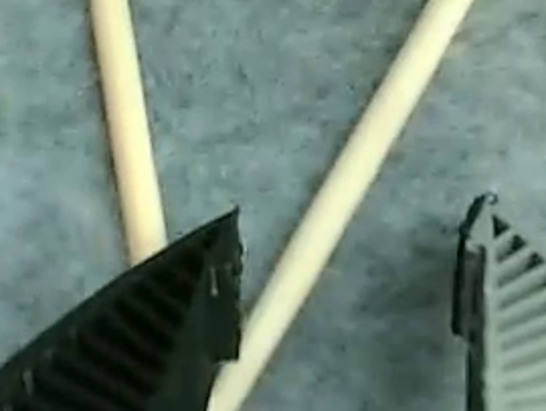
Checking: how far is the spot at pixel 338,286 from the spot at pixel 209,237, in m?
0.022 meters
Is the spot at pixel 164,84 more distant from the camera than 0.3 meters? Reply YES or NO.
NO
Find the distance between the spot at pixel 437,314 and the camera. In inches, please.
5.0 inches
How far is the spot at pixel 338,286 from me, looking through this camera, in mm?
128 millimeters
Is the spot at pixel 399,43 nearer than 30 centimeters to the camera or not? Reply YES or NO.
YES
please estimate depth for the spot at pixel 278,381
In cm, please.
12.6 centimeters
